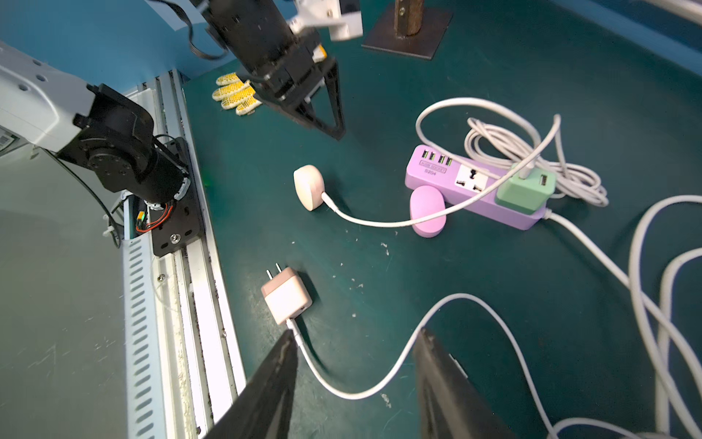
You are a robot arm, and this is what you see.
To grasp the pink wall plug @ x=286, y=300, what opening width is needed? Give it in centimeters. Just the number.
4.5
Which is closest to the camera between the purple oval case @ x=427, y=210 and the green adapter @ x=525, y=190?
green adapter
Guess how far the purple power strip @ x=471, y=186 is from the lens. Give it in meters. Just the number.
0.303
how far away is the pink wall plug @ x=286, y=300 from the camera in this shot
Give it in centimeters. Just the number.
27.7
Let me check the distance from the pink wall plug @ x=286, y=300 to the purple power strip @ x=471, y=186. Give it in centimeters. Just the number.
25.3
